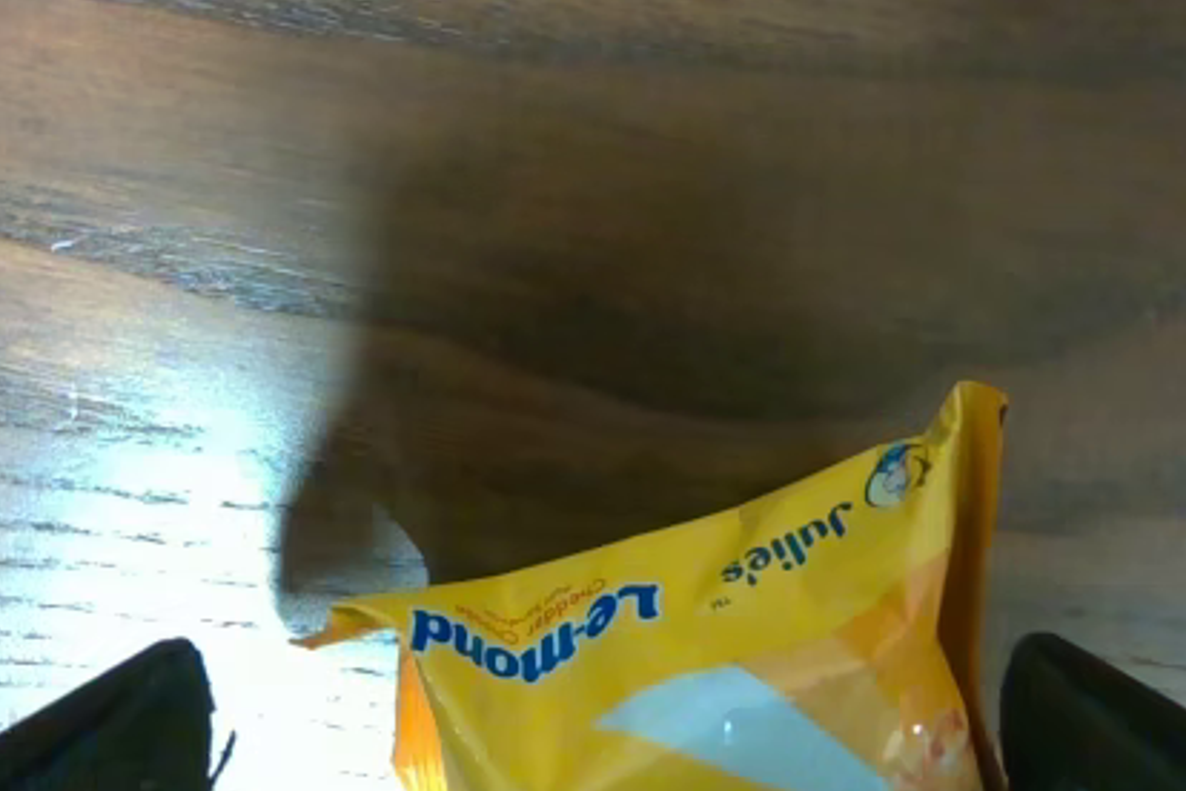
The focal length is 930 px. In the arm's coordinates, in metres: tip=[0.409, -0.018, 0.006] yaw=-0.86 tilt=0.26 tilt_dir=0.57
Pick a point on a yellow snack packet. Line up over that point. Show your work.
Yellow snack packet: at (694, 720)
Where the gripper would land: (591, 713)
Offset right in the image ≈ 0.008 m
Offset up in the image ≈ 0.006 m
Image right, in the arm's axes = (cos(yaw), sin(yaw)) = (cos(-0.86), sin(-0.86)) = (0.652, -0.758)
Image up, in the arm's axes = (-sin(yaw), cos(yaw)) = (0.758, 0.652)
Move = offset right * image right + offset up * image up = 0.008 * (0.652, -0.758) + 0.006 * (0.758, 0.652) = (0.010, -0.002) m
Goal = tip + move = (0.409, -0.018) + (0.010, -0.002) = (0.419, -0.020) m
Length of the move = sqrt(0.010^2 + (-0.002)^2) = 0.010 m
Lined up before the move (within 0.02 m)? 0.010 < 0.02, so yes
